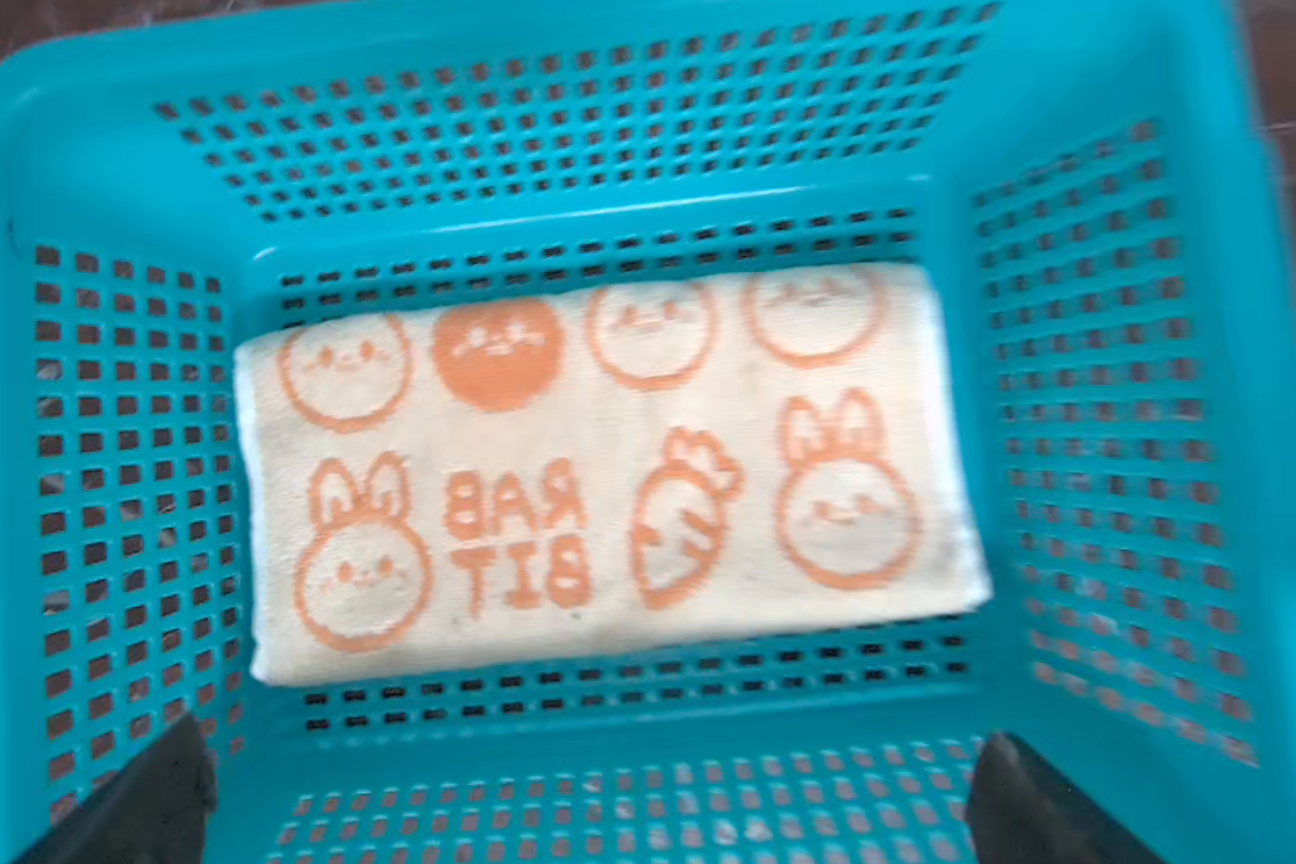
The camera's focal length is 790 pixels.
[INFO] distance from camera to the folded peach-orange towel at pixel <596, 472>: 29 cm
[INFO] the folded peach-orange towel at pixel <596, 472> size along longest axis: 26 cm
